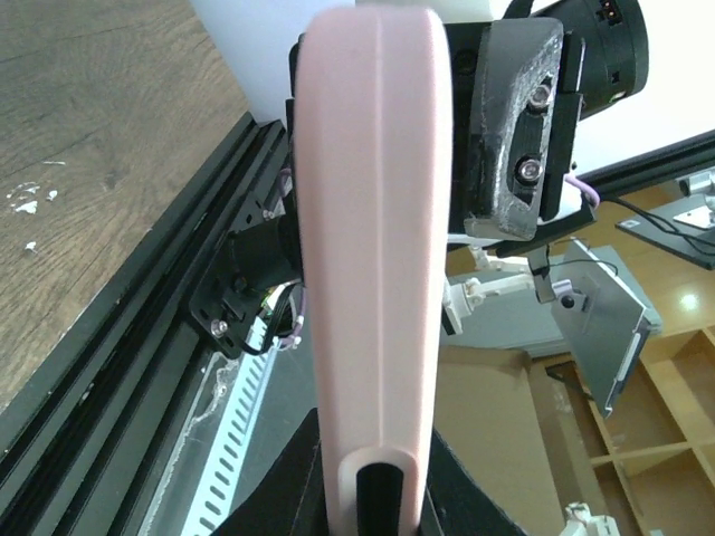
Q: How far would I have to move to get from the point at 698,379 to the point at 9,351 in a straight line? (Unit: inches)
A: about 156.9 in
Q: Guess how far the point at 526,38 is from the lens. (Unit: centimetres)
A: about 11.6 cm
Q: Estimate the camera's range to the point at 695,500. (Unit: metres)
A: about 2.746 m
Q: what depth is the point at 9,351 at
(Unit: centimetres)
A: about 22.5 cm
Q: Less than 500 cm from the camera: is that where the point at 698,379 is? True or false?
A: true
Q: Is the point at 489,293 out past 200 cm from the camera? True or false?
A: false
